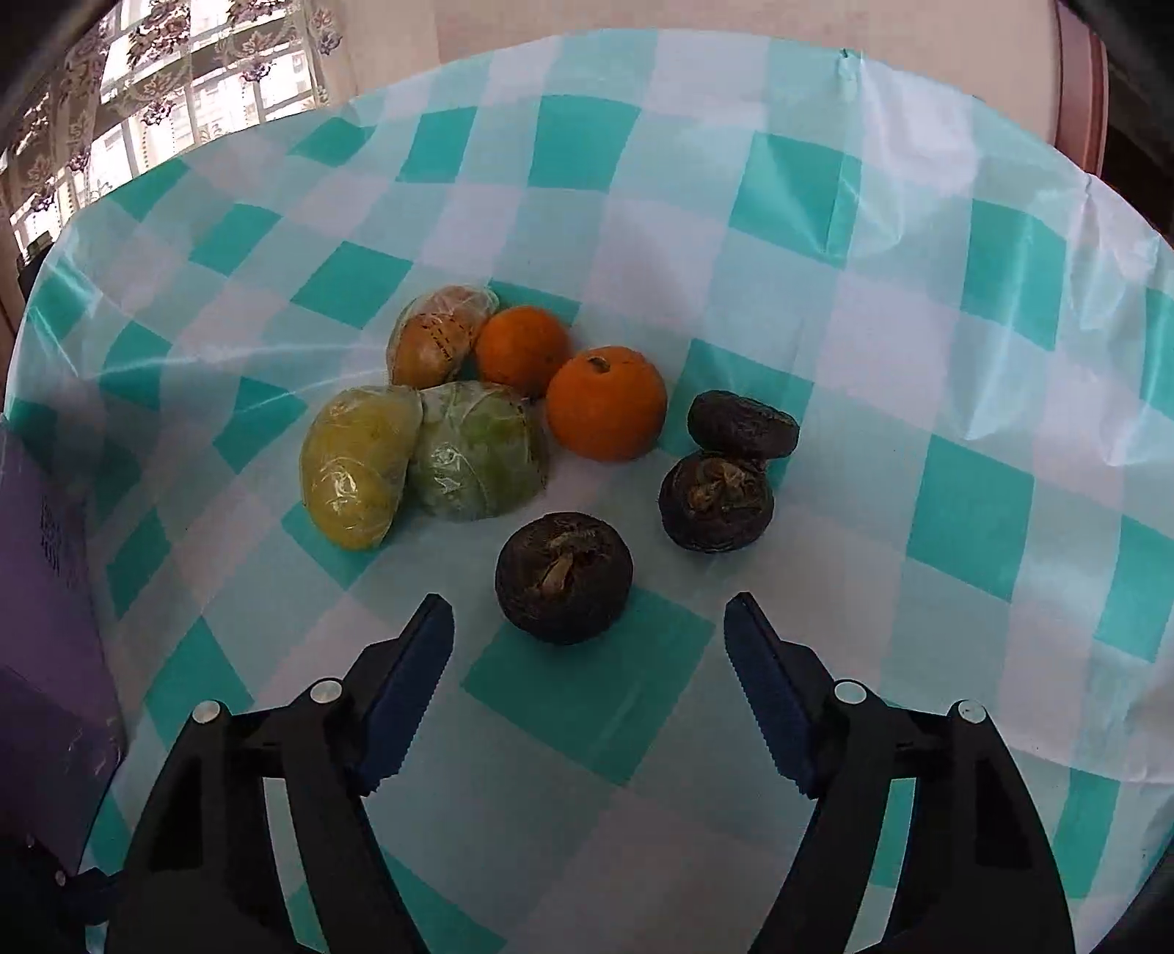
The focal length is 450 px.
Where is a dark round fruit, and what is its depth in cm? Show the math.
Position in the image: (564, 571)
Edge pixels: (499, 557), (626, 596)
Size in the image = √((626 - 499)² + (596 - 557)²) = 133 px
Real size ≈ 3.8 cm
Depth = focal length × real size / size in the image = 450 × 3.8 / 133 = 12.9 cm
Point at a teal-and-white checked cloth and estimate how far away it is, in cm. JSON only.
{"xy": [821, 233], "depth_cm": 16.0}
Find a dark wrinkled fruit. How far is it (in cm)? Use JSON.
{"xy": [731, 425], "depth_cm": 14.7}
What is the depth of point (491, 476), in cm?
15.1
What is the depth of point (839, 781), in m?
0.050
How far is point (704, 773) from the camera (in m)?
0.103
